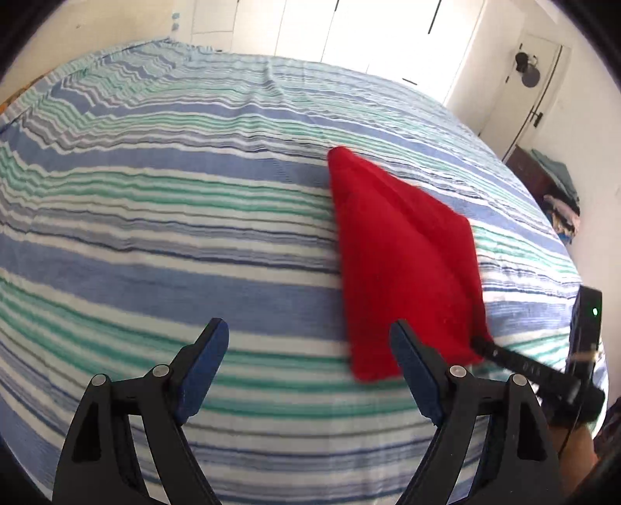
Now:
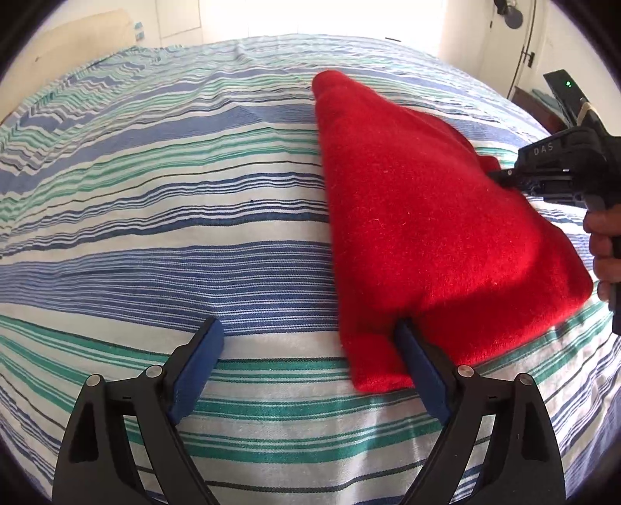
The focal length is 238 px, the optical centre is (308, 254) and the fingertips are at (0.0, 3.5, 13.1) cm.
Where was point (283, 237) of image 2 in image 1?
[307, 284]
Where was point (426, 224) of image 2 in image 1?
[408, 289]
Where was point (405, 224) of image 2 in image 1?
[393, 287]
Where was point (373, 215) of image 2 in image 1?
[372, 281]
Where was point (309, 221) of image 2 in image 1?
[328, 275]
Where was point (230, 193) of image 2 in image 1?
[271, 244]
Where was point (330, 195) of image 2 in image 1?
[342, 261]
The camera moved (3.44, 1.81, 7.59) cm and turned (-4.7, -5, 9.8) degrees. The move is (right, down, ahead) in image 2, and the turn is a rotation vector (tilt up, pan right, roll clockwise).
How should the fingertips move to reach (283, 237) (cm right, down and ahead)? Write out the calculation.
In image 1: (307, 284)
Lens distortion: small
Corrected for the turn = (307, 284) rotated by (4.7, 5, -9.8) degrees = (331, 262)
Parallax in x = 331 - 283 = 48 px
Pixels from centre = 331 - 308 = 23 px
Depth = (focal length * move right - pixels from centre * move ahead) / parallax = (238 * 3.44 - 23 * 7.59) / 48 = (818.72 - 174.57) / 48 = 644.15 / 48 = 13.4 cm
Right of the camera = (x - centre x) * depth / focal length = (283 - 308) * 13.4 / 238 = -1.4 cm
Down from the camera = (y - centre y) * depth / focal length = (237 - 254) * 13.4 / 238 = -1.0 cm
From the fingertips = (right, down, depth) - fingertips = (-1.4, -1.0, 13.4) - (0.0, 3.5, 13.1) = (-1.4, -4.5, 0.3) cm
Would the fingertips close on that exact spot? no
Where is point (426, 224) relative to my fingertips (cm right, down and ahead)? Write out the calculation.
In image 1: (408, 289)
Lens distortion: too large to triangulate
Estimated depth ≈ 11.1 cm
Right of the camera ≈ 6.1 cm
Down from the camera ≈ -1.5 cm
From the fingertips = (right, down, depth) - fingertips = (6.1, -1.5, 11.1) - (0.0, 3.5, 13.1) = (6.1, -5.0, -2.0) cm
Would the fingertips close on that exact spot? no
